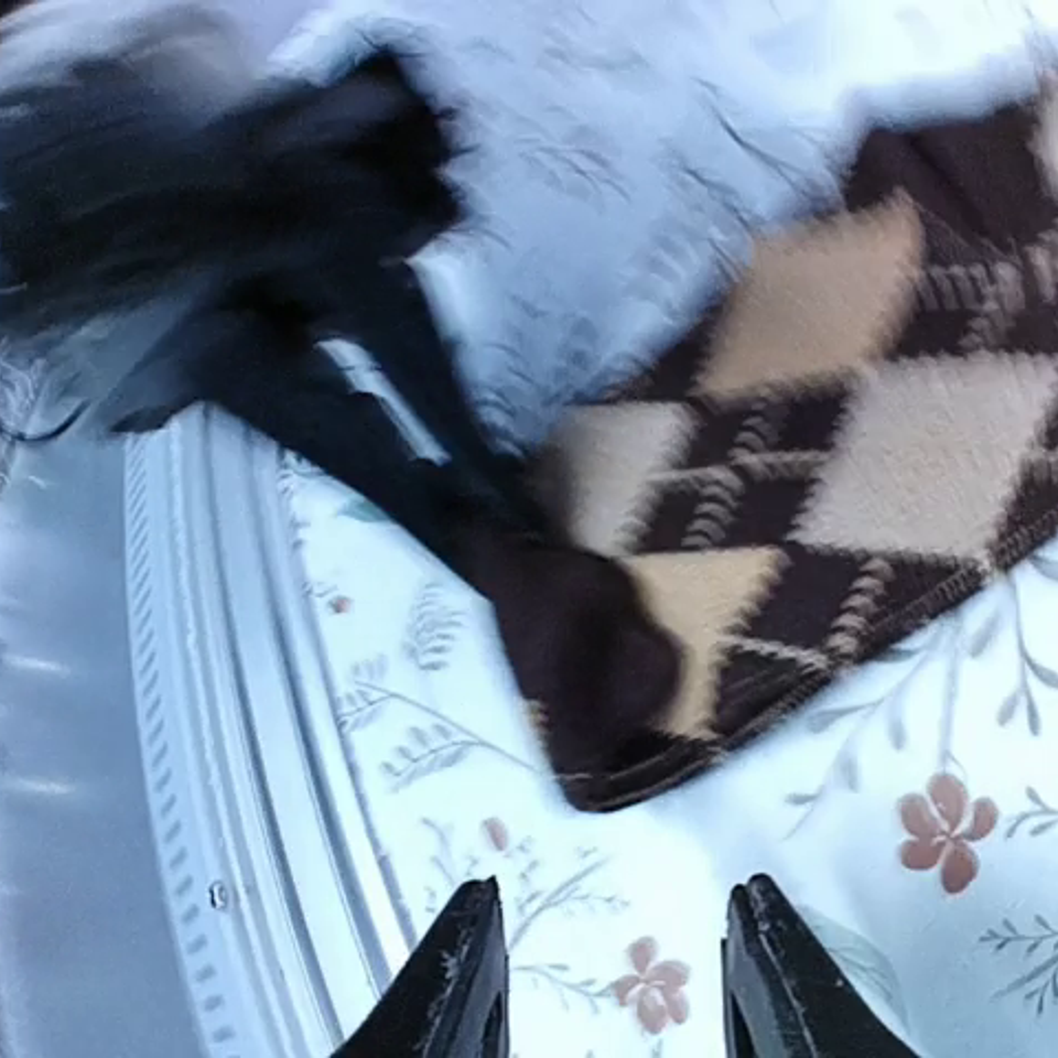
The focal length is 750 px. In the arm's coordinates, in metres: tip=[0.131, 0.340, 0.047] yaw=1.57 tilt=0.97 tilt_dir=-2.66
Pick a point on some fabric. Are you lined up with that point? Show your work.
Fabric: pixel (981, 351)
Spot straight below the gripper: (735, 879)
Offset right in the picture ≈ 0.059 m
Offset up in the picture ≈ 0.086 m
Picture right, in the arm's axes = (cos(yaw), sin(yaw)) = (cos(1.57), sin(1.57)) = (0.001, 1.000)
Picture up, in the arm's axes = (-sin(yaw), cos(yaw)) = (-1.000, 0.001)
Move = offset right × picture right + offset up × picture up = 0.059 × (0.001, 1.000) + 0.086 × (-1.000, 0.001) = (-0.086, 0.059) m
Target = tip + move = (0.131, 0.340) + (-0.086, 0.059) = (0.045, 0.399) m
Length of the move = √((-0.086)² + 0.059²) = 0.104 m
Lined up (within 0.02 m)? 0.104 ≥ 0.02, so no
